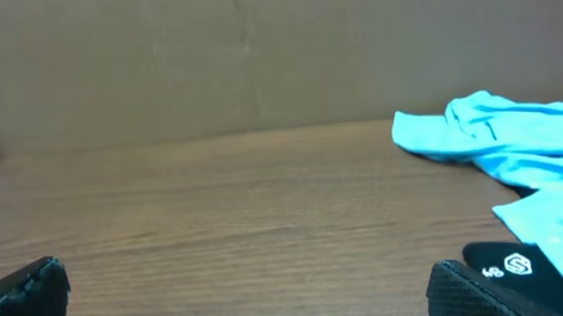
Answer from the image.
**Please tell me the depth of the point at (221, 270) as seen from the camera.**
37.1 centimeters

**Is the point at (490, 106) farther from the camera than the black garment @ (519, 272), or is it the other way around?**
the point at (490, 106)

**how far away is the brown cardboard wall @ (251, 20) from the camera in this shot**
56.5 centimeters

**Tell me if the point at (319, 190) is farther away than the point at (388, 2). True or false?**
false

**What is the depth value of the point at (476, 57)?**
57.6 centimeters

